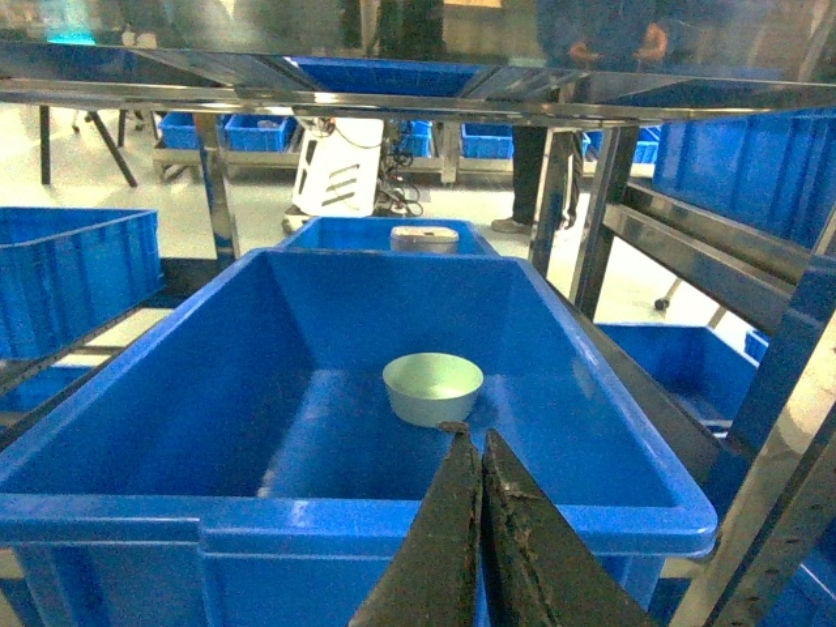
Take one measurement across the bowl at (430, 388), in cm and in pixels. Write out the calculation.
True span ≈ 11.7 cm
Opposite edges: (388, 398), (484, 377)
Span in the image = √((484 - 388)² + (398 - 377)²) = 98 px
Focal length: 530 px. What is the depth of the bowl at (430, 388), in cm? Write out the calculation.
Distance from the camera = focal length · true span / span in the image = 530 · 11.7 / 98 = 63.3 cm
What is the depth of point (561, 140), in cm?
97.2
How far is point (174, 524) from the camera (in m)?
0.229
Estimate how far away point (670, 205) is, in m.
0.855
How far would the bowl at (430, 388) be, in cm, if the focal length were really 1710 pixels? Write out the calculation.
Distance from the camera = focal length · true span / span in the image = 1710 · 11.7 / 98 = 204.2 cm
